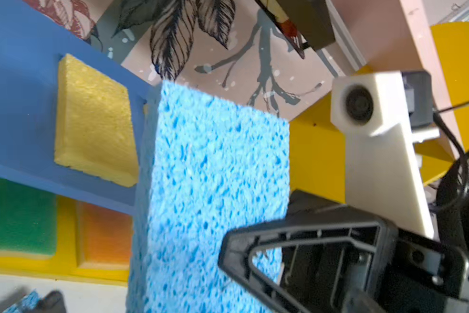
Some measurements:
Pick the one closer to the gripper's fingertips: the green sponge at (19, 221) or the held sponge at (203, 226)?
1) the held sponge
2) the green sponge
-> 1)
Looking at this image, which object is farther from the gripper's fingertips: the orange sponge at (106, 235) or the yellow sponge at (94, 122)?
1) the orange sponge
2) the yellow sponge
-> 1)
